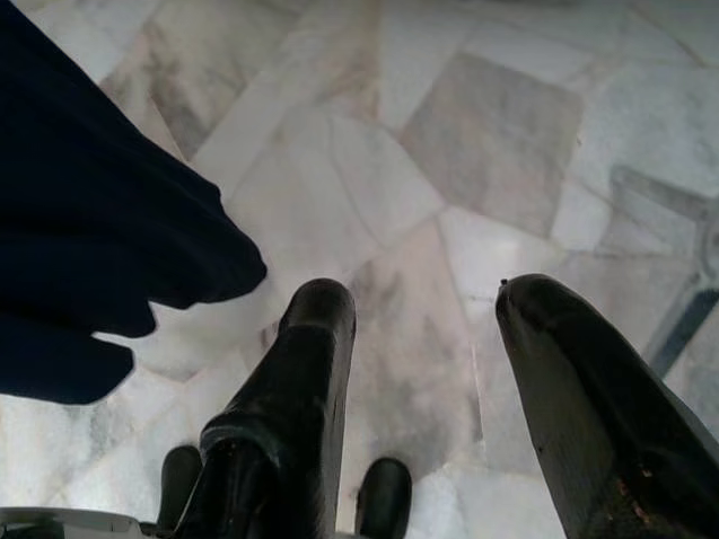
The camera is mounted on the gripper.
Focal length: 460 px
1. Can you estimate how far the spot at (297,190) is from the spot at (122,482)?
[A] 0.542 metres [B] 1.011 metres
A
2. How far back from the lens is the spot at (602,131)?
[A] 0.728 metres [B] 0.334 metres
A
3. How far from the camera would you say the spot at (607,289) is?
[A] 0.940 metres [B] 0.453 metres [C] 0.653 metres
C
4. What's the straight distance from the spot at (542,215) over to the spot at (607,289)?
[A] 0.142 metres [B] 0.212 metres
A
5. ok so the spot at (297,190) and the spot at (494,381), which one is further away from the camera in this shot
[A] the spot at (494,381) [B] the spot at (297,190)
B
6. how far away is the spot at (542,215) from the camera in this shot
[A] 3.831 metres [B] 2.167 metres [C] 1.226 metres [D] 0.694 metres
D
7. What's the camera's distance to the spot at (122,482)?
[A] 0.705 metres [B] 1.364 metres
A
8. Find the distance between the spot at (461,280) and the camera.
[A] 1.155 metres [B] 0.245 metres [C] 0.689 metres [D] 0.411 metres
C
